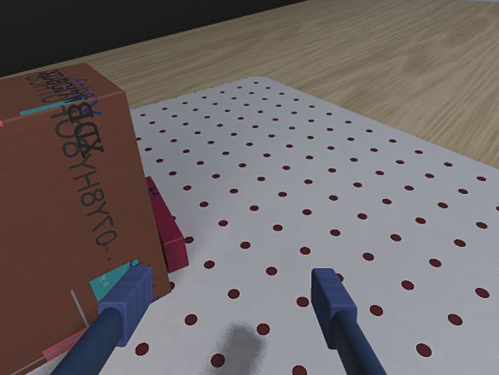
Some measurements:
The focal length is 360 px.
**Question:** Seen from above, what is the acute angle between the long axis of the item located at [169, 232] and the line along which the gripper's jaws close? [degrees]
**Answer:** 62

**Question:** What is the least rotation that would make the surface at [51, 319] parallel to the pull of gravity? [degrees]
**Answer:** 0

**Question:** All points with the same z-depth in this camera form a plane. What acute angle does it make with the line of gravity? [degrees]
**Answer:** 36

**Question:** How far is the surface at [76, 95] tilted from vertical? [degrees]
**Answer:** 90

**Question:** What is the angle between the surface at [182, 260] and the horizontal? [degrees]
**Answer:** 90

